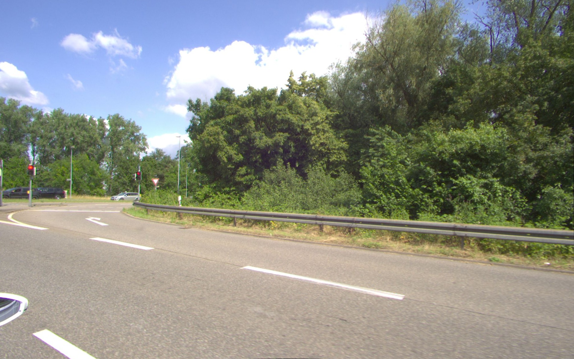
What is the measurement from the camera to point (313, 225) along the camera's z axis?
11543 millimetres

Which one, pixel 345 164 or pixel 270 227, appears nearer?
pixel 270 227

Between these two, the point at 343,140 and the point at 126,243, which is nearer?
the point at 126,243

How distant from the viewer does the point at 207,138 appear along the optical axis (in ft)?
73.2

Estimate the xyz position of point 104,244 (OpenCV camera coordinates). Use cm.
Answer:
(-488, 153, 783)

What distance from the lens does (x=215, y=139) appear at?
2230 centimetres

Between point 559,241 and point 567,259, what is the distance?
36.3 inches

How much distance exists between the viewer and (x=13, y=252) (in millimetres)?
6775

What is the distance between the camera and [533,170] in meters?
9.80

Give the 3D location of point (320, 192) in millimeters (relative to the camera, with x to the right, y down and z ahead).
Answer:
(2337, 525, 20598)

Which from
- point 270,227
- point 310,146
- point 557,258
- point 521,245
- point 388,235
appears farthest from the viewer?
point 310,146

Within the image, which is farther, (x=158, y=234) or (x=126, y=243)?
(x=158, y=234)

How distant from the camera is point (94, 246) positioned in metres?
7.60

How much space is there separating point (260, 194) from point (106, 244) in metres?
12.6

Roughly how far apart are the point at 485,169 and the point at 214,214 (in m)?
10.8

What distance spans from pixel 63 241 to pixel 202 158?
70.2 ft

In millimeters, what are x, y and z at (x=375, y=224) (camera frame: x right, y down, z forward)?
(2604, 1122, 8631)

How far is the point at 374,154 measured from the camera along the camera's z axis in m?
24.1

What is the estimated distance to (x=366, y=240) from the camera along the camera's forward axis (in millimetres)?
8830

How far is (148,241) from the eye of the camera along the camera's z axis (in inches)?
335

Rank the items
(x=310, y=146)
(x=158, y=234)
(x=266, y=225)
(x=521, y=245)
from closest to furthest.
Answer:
1. (x=521, y=245)
2. (x=158, y=234)
3. (x=266, y=225)
4. (x=310, y=146)

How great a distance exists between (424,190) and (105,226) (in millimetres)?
12793

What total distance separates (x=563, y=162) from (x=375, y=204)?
6.39 meters
